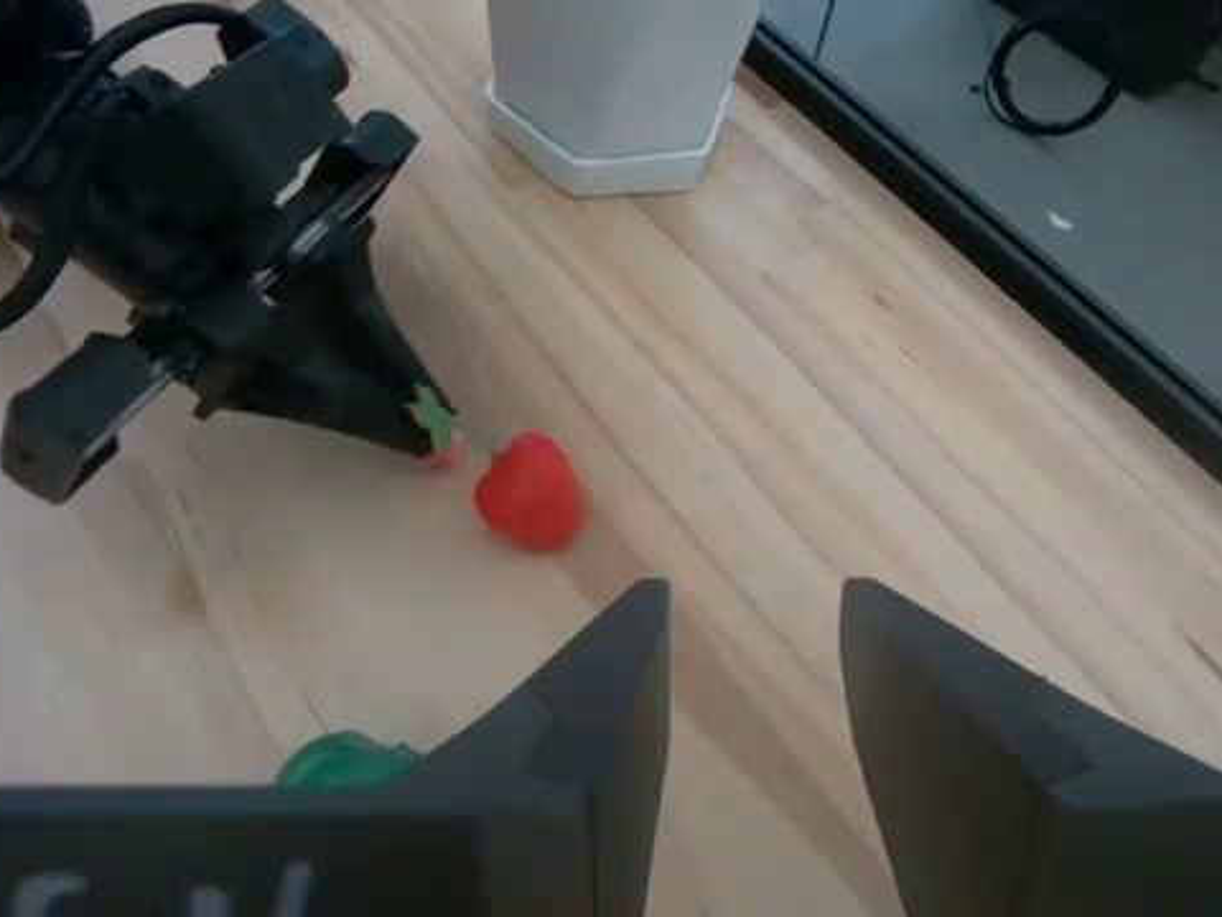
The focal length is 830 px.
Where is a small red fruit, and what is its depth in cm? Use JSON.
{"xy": [528, 492], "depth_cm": 30.0}
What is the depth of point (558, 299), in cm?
38.5
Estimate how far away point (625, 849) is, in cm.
7.1
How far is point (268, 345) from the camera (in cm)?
26.5
